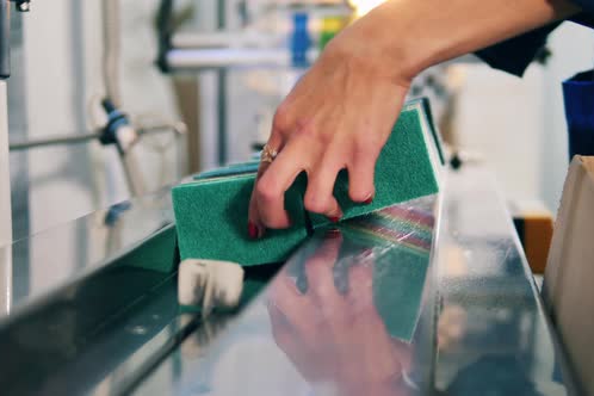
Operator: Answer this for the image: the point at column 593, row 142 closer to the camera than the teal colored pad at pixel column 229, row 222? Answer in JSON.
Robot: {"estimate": false}
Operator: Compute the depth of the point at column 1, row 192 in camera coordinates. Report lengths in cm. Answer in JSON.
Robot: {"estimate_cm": 70.5}
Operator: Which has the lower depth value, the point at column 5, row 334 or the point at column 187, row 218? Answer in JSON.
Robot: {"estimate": "point at column 5, row 334"}
